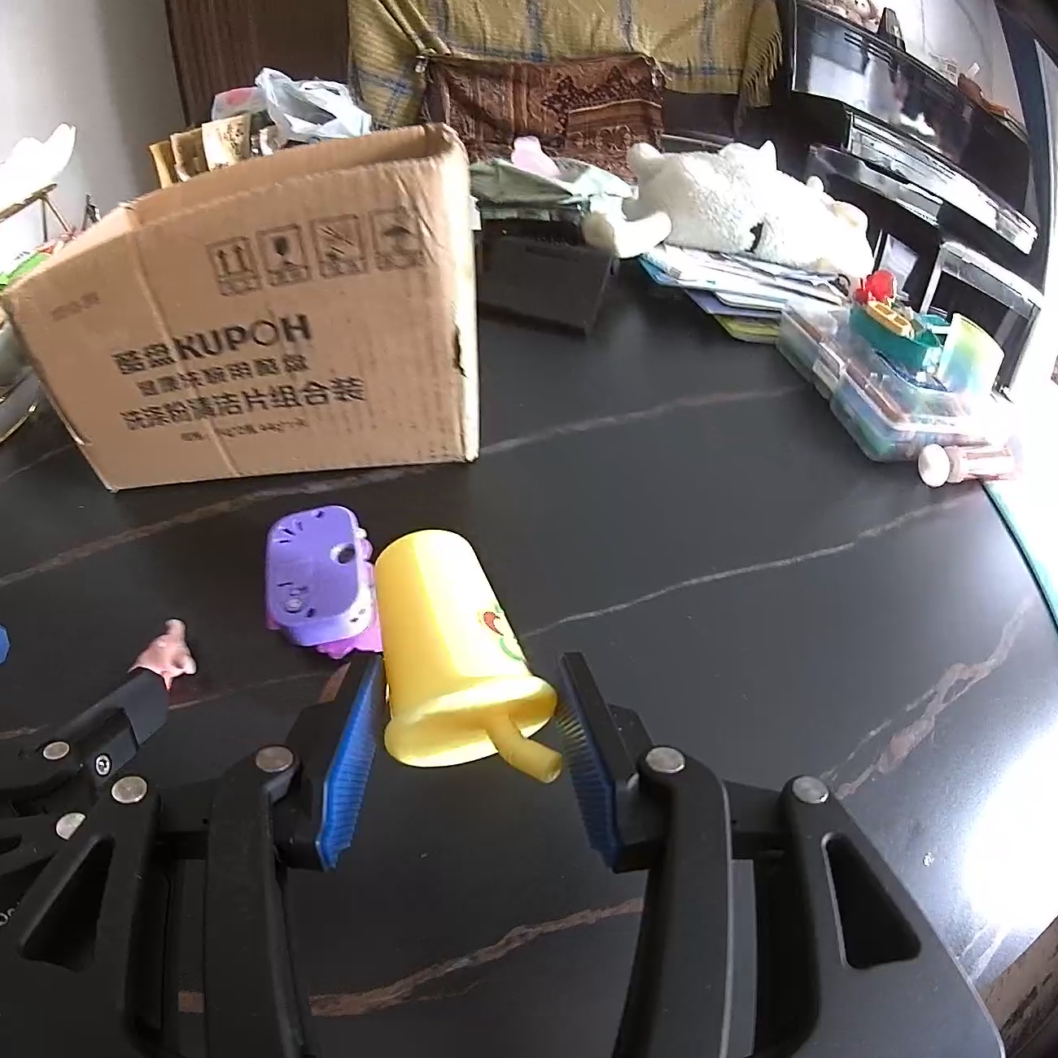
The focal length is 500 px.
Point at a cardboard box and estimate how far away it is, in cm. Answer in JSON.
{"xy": [279, 313], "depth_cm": 18.0}
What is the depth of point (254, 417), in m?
0.224
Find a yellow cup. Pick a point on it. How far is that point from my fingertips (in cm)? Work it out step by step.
Where the fingertips would meet: pixel (471, 668), depth ≈ 12.9 cm
Yellow cup: pixel (465, 692), depth ≈ 9.8 cm
Forward = object depth − fingertip depth = 9.8 − 12.9 = -3.1 cm
Right of the fingertips ≈ -0.2 cm
Down from the fingertips ≈ -0.4 cm
Distance = √(forward² + right² + down²) = √((-3.1)² + (-0.2)² + (-0.4)²) = 3.1 cm
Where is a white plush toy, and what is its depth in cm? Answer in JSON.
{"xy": [727, 200], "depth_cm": 33.0}
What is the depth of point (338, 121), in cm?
102.0
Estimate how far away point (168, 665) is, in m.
0.177
